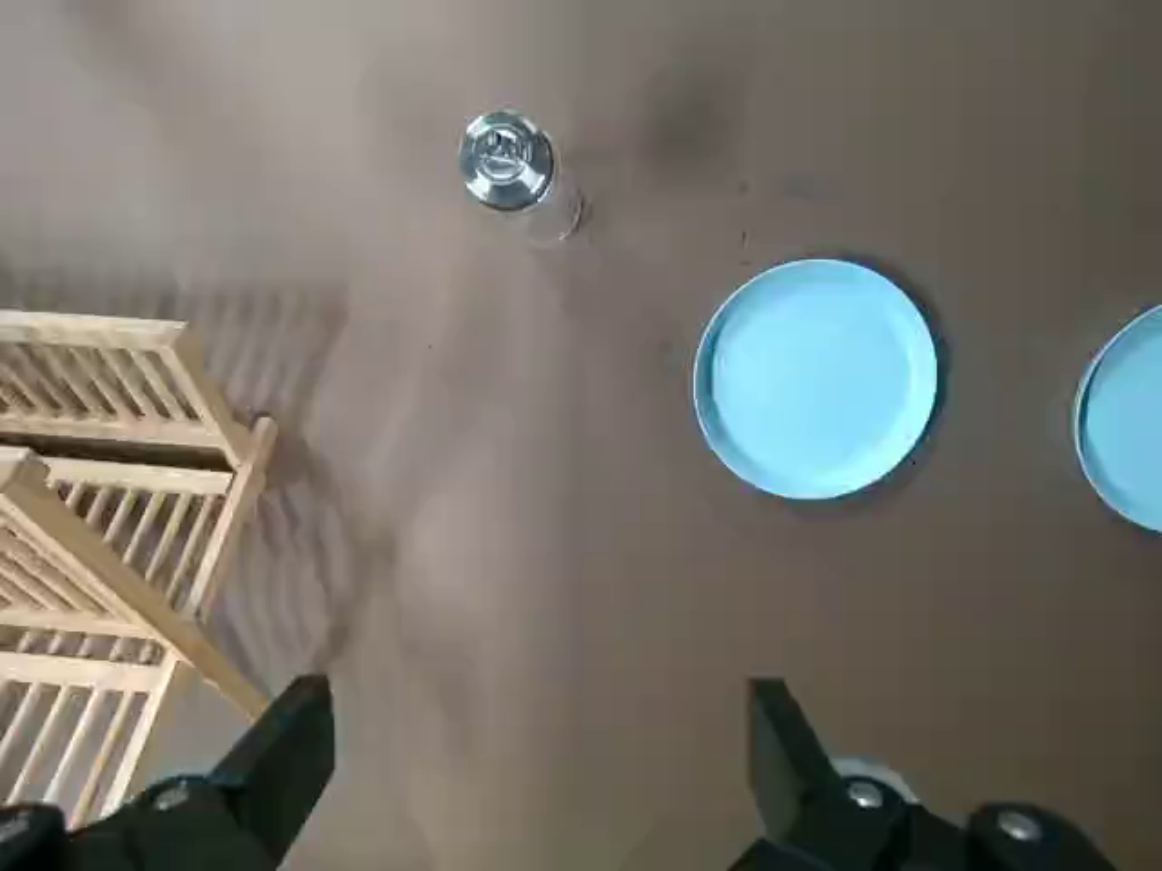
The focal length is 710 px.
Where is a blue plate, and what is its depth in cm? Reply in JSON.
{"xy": [817, 358], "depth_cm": 55.6}
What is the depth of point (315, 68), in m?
0.54
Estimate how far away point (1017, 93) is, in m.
0.52
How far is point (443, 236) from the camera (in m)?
0.56
